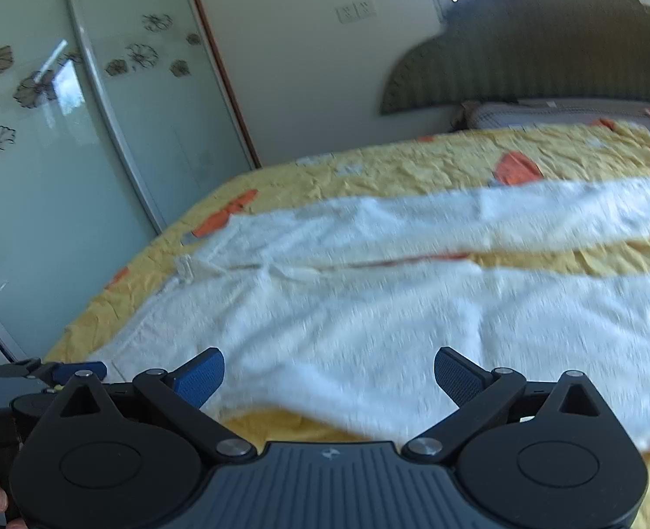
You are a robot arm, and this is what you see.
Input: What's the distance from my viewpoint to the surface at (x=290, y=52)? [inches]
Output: About 54.0 in.
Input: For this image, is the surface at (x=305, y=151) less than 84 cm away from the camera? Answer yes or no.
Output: No.
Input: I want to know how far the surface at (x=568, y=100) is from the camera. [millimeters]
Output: About 1044 mm.
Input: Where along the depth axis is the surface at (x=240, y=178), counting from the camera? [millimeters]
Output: About 972 mm.
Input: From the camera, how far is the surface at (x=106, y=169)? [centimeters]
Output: About 92.7 cm.
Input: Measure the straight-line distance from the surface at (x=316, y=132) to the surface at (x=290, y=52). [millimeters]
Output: About 448 mm.
